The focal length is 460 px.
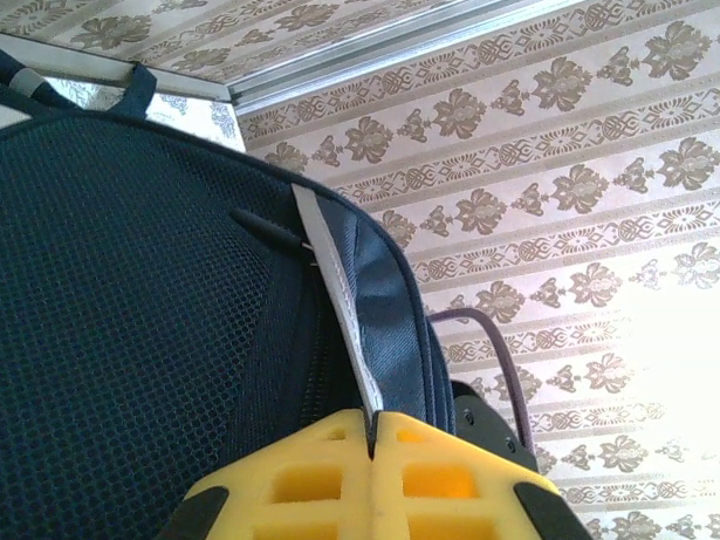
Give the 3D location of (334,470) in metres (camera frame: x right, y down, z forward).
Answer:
(-0.004, 0.031, 0.070)

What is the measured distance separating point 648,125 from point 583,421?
446mm

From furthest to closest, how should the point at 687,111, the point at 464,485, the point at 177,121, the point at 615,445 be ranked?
the point at 615,445, the point at 687,111, the point at 177,121, the point at 464,485

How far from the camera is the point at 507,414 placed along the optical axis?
74.1 cm

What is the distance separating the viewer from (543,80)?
0.60m

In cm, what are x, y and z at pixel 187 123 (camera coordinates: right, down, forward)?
(-19.6, -16.7, 51.7)

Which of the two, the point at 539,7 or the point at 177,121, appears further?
the point at 539,7

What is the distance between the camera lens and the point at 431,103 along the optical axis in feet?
2.11

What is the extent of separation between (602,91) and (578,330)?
33.7 cm

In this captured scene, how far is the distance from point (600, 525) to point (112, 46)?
0.96 meters

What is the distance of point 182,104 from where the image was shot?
1.686 ft

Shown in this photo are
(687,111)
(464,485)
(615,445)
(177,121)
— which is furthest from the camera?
(615,445)

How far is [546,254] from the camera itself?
2.169 feet

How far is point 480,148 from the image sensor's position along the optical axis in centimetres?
64.3

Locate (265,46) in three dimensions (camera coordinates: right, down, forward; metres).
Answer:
(-0.115, -0.271, 0.547)

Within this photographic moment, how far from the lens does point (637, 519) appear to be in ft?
2.42

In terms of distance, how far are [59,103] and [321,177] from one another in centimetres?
39.8

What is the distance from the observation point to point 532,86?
1.989 feet

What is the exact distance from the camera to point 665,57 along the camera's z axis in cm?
56.4

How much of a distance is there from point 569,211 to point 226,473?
66.2 cm

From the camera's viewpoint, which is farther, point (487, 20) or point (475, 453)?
point (487, 20)

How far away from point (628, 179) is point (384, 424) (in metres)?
0.66
